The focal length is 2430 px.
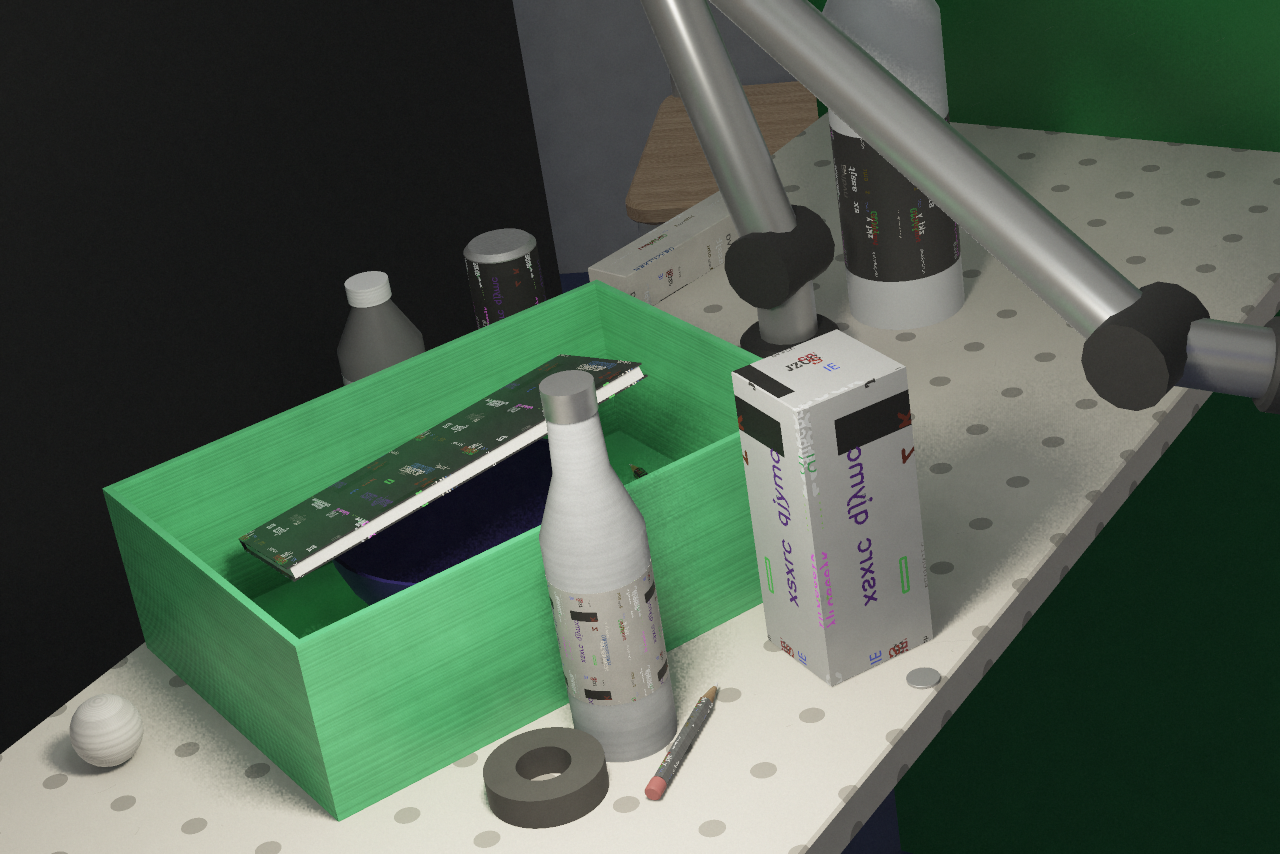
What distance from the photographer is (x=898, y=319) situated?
1.826 m

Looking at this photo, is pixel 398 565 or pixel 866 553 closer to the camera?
pixel 866 553

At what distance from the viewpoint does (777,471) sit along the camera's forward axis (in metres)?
1.391

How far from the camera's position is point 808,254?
5.666 feet

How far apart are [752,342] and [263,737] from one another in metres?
0.510

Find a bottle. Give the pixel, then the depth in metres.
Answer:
(601, 583), 1.337 metres

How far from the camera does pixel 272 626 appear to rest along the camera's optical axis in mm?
1347

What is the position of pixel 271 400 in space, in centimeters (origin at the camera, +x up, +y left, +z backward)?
(2.4, 33.4, -220.2)

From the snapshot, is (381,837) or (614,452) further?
(614,452)

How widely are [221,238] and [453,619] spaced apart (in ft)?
2.699

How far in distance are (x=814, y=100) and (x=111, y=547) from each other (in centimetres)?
161.9

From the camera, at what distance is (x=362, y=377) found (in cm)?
165.7

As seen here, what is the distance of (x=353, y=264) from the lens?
227.0 cm

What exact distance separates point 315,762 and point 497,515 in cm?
28.6

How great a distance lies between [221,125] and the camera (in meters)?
2.093

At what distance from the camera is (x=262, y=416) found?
86.42 inches

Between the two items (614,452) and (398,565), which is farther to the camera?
(614,452)

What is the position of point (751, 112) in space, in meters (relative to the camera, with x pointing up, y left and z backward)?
(0.222, -0.079, -1.713)
